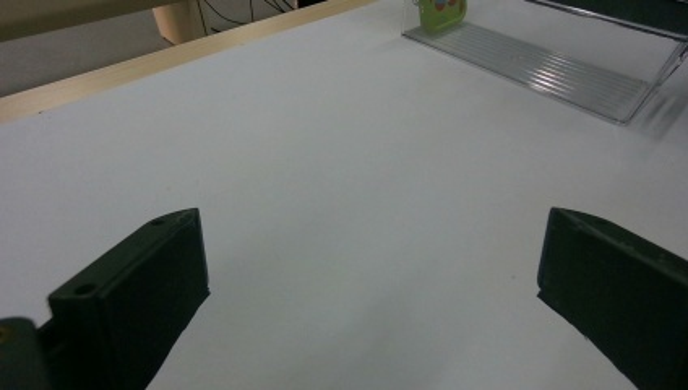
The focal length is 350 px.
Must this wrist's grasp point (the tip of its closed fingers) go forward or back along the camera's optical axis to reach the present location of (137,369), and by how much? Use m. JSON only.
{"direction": "back", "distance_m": 0.047}

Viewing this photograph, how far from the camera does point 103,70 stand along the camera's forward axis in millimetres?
365

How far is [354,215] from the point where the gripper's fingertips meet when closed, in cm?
11.3

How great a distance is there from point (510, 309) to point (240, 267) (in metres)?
0.148

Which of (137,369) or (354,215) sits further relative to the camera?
(354,215)

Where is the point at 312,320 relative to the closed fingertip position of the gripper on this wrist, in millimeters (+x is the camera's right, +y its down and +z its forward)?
(-26, 56, 64)

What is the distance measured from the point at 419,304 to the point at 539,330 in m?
0.062

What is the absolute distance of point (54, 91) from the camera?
0.334 metres

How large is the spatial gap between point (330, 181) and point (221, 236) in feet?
0.266

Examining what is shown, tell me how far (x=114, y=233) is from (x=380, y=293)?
161 millimetres

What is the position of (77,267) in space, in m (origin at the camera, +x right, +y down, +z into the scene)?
(-0.147, 0.040, 0.192)

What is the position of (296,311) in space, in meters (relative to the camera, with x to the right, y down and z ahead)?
(-0.025, 0.060, 0.181)

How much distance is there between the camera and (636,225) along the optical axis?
9.05 inches

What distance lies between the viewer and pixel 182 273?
80mm

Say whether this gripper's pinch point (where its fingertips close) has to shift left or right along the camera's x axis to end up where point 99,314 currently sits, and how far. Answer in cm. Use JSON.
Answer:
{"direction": "left", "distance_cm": 5.1}

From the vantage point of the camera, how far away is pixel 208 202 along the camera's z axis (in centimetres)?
22.9

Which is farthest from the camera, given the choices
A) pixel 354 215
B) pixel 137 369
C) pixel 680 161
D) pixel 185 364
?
pixel 680 161

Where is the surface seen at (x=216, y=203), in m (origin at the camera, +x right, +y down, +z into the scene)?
(-0.082, 0.006, 0.228)

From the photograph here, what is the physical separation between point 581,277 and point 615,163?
0.815ft

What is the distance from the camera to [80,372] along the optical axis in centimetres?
6.1

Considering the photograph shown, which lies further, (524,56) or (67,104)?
(524,56)

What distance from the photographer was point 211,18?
159.5 centimetres

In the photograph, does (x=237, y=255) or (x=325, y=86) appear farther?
(x=325, y=86)

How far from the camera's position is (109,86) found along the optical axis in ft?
1.040

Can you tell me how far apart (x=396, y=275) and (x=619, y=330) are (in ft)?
0.416

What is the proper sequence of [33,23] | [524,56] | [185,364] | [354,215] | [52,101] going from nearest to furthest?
[185,364]
[354,215]
[52,101]
[524,56]
[33,23]

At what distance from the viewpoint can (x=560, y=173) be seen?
0.263 meters
